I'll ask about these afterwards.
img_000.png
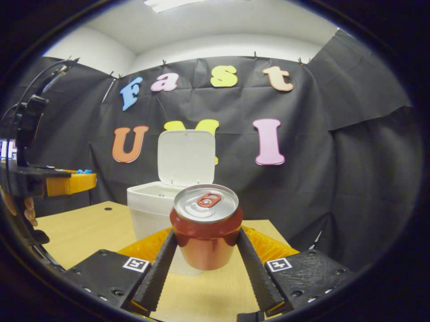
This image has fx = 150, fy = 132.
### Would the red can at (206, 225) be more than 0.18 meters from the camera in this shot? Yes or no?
No

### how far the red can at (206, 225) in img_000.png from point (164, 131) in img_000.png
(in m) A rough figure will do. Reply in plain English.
Taking depth into account, the red can at (206, 225) in img_000.png and point (164, 131) in img_000.png are 0.90 meters apart.

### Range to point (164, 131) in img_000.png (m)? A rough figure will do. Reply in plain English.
The photo places point (164, 131) in img_000.png at a depth of 0.89 meters.

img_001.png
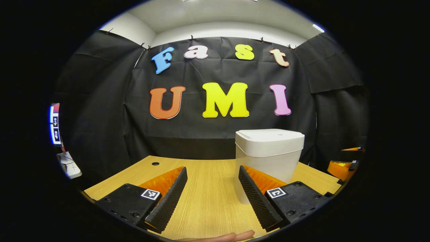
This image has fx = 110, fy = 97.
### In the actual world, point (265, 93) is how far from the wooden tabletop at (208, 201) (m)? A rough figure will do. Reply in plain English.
The wooden tabletop at (208, 201) lies at a distance from point (265, 93) of about 0.83 meters.

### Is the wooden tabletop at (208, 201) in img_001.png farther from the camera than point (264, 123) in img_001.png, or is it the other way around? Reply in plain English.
Between the wooden tabletop at (208, 201) in img_001.png and point (264, 123) in img_001.png, the greater distance from the camera belongs to point (264, 123) in img_001.png.

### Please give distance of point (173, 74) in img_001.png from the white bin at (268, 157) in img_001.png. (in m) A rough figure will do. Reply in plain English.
Measured point to point, point (173, 74) in img_001.png and the white bin at (268, 157) in img_001.png are 0.84 meters apart.

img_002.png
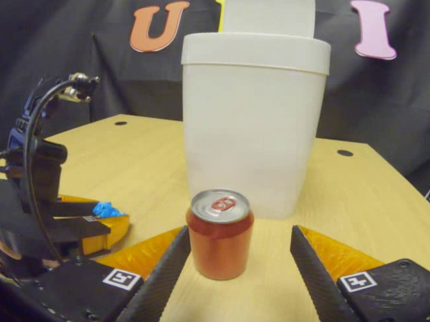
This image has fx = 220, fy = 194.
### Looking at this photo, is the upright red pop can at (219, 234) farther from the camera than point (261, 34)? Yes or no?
No

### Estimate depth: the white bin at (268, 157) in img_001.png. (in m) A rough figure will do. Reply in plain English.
Along the camera's viewing axis, the white bin at (268, 157) in img_001.png is 0.21 meters out.

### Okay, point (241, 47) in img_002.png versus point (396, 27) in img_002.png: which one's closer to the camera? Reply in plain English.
Point (241, 47) in img_002.png and point (396, 27) in img_002.png differ in depth, and the closer of them is point (241, 47) in img_002.png.

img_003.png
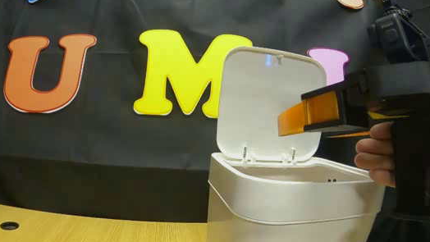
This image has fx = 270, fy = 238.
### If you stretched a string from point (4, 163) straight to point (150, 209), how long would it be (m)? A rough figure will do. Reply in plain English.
Point (150, 209) lies at a distance from point (4, 163) of about 0.44 meters.

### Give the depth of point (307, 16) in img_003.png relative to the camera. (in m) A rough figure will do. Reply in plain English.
The camera is separated from point (307, 16) in img_003.png by 0.84 meters.

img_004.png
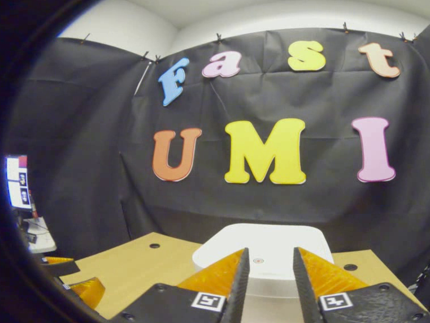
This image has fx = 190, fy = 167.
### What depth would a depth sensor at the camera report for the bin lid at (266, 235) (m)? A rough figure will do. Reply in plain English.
The camera sees the bin lid at (266, 235) at a depth of 0.31 meters.

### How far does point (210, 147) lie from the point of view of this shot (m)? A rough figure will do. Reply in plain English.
Seen from the camera, point (210, 147) lies at a depth of 0.87 meters.

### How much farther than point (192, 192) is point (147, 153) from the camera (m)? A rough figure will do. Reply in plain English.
The distance from the camera to point (147, 153) exceeds that to point (192, 192) by 0.17 meters.

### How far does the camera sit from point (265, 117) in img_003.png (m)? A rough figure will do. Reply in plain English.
Point (265, 117) in img_003.png lies at roughly 0.38 meters from the camera.

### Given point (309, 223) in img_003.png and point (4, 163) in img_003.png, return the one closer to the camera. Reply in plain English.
Of point (4, 163) in img_003.png and point (309, 223) in img_003.png, the one nearer the lens is point (309, 223) in img_003.png.

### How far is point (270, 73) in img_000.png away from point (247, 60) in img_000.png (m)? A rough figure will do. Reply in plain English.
Going straight from point (270, 73) in img_000.png to point (247, 60) in img_000.png covers 0.25 meters.

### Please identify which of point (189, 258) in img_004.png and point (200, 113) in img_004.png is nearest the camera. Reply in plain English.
Between point (189, 258) in img_004.png and point (200, 113) in img_004.png, the one more in the foreground is point (189, 258) in img_004.png.

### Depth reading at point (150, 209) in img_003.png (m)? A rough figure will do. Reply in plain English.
Relative to the camera, point (150, 209) in img_003.png sits at a depth of 0.63 meters.

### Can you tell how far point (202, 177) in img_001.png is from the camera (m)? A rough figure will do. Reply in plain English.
The distance from the camera to point (202, 177) in img_001.png is 0.44 meters.

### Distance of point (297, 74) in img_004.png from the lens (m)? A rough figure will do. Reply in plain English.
Relative to the camera, point (297, 74) in img_004.png sits at a depth of 0.71 meters.

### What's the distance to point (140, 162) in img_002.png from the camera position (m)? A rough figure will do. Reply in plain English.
The estimated depth of point (140, 162) in img_002.png from the camera is 0.50 meters.

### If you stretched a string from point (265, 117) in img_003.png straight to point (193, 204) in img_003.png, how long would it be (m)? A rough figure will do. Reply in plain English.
The direct distance between point (265, 117) in img_003.png and point (193, 204) in img_003.png works out to 0.39 meters.

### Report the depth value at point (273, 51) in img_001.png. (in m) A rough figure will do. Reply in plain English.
The camera is separated from point (273, 51) in img_001.png by 0.72 meters.

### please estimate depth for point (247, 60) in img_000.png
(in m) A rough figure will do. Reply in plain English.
Looking through the camera, point (247, 60) in img_000.png is about 0.85 meters away.

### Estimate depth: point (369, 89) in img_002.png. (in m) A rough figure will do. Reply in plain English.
The scene depth at point (369, 89) in img_002.png is 0.56 meters.

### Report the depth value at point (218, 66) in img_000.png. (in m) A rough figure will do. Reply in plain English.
Point (218, 66) in img_000.png appears at a camera distance of 0.89 meters.

